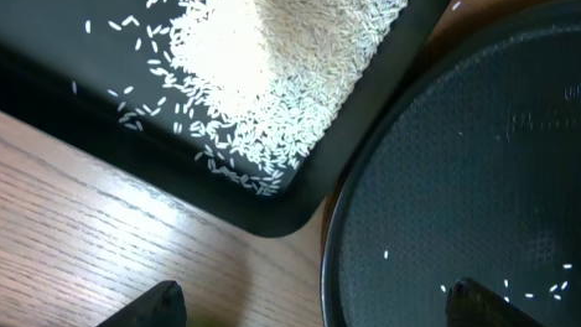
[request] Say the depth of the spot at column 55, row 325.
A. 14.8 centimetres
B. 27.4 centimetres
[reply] B
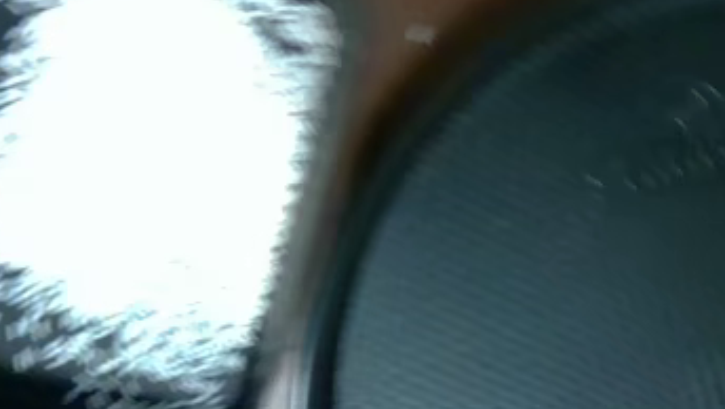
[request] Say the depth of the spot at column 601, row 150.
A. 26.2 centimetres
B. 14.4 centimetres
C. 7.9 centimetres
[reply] A
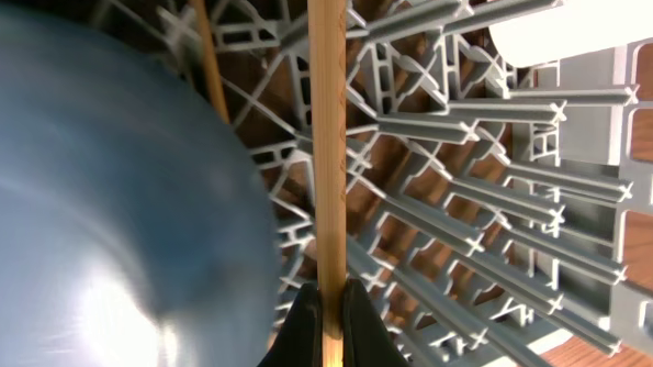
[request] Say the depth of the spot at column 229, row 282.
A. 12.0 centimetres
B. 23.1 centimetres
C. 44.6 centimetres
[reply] A
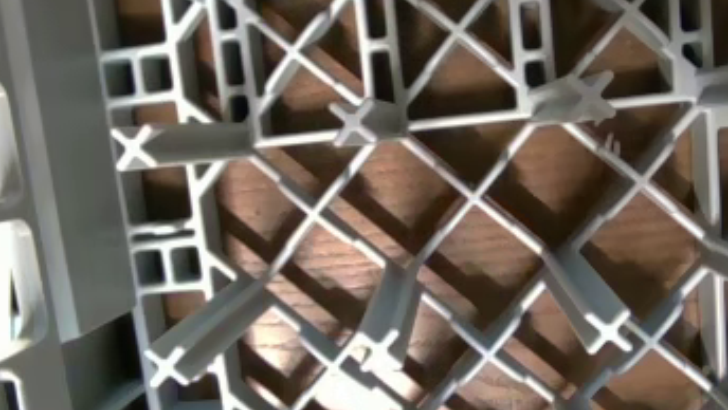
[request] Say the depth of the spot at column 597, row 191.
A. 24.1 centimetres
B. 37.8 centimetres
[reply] A
